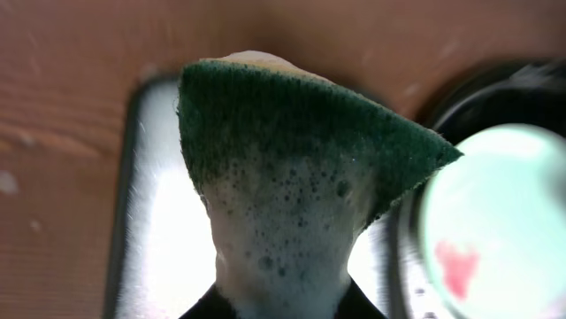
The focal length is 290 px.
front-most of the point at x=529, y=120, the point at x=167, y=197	The point at x=167, y=197.
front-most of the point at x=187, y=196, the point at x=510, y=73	The point at x=187, y=196.
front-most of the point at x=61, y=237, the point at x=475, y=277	The point at x=61, y=237.
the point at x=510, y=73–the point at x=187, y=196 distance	31.2 centimeters.
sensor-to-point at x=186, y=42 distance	24.0 centimeters.
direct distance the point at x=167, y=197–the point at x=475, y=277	25.4 centimeters.
